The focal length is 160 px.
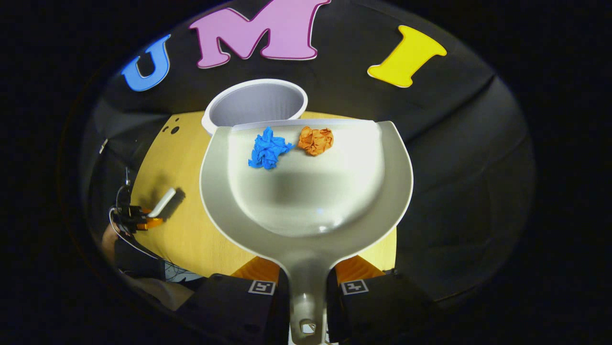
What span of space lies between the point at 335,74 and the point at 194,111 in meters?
0.705

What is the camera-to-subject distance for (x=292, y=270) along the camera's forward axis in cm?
8.9

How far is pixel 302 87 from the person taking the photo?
435mm

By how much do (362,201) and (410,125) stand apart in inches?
24.60

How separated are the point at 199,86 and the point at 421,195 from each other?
105.7 centimetres

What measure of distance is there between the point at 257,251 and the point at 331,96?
55.4 centimetres

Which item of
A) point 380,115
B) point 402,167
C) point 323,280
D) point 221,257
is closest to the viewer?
point 323,280

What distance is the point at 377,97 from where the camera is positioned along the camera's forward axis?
43.8 cm

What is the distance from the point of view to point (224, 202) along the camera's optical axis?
13.4 centimetres

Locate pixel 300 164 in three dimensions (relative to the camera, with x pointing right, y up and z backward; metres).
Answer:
(-0.007, 0.015, -0.165)

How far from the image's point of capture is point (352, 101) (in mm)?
484

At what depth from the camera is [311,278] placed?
3.18 inches

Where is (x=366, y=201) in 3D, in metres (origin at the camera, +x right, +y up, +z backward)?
(0.062, -0.030, -0.149)

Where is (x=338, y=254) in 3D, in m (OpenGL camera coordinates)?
(0.024, -0.068, -0.103)

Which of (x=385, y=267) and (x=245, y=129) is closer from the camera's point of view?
(x=245, y=129)

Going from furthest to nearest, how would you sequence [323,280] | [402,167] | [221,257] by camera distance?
[221,257] > [402,167] > [323,280]

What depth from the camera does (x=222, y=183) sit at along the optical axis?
0.147 m

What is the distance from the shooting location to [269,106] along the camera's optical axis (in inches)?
16.62

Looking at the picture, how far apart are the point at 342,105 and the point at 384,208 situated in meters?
0.522

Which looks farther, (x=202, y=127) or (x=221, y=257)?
(x=202, y=127)

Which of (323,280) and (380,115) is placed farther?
(380,115)

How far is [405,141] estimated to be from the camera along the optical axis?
626 millimetres

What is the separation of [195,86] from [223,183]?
56.1 cm
